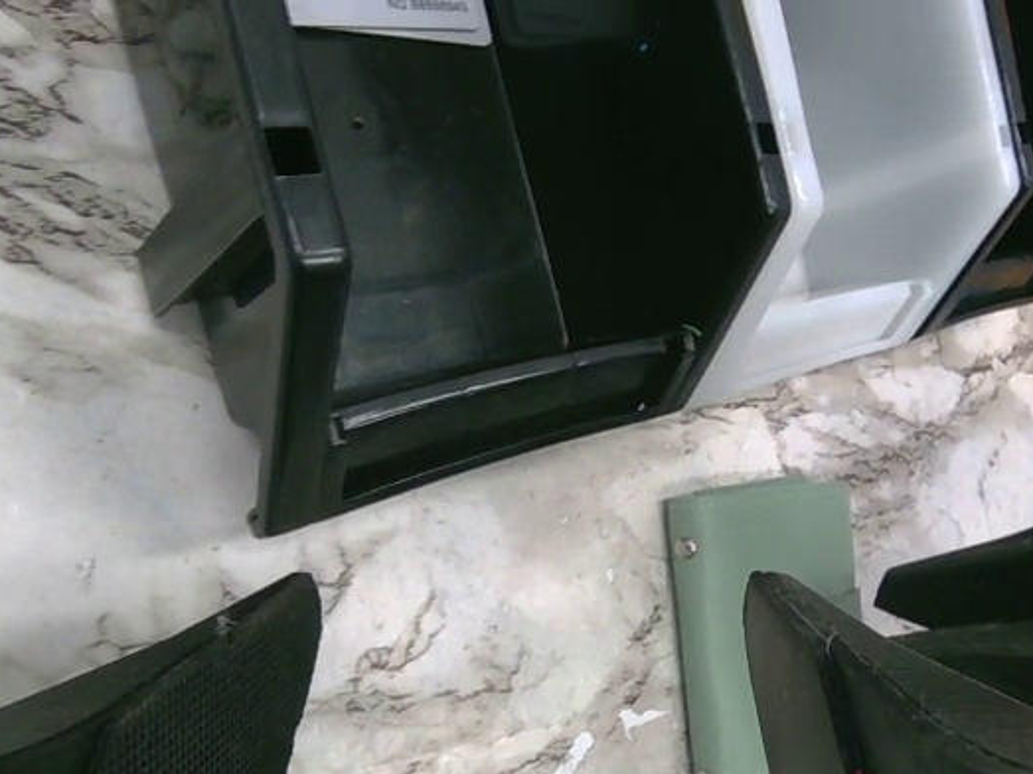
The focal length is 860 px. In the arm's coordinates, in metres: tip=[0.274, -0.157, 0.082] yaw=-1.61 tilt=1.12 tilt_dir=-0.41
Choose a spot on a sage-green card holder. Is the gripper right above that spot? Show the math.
Sage-green card holder: pixel (771, 524)
Spot straight below the gripper: (356, 591)
Error right in the image ≈ 0.130 m
Error up in the image ≈ 0.021 m
Image right, in the arm's axes = (cos(yaw), sin(yaw)) = (cos(-1.61), sin(-1.61)) = (-0.039, -0.999)
Image up, in the arm's axes = (-sin(yaw), cos(yaw)) = (0.999, -0.039)
Move = error right × image right + error up × image up = 0.130 × (-0.039, -0.999) + 0.021 × (0.999, -0.039) = (0.016, -0.131) m
Goal = tip + move = (0.274, -0.157) + (0.016, -0.131) = (0.290, -0.288) m
Length of the move = √(0.016² + (-0.131)²) = 0.132 m
Lined up (within 0.02 m)? 0.132 ≥ 0.02, so no
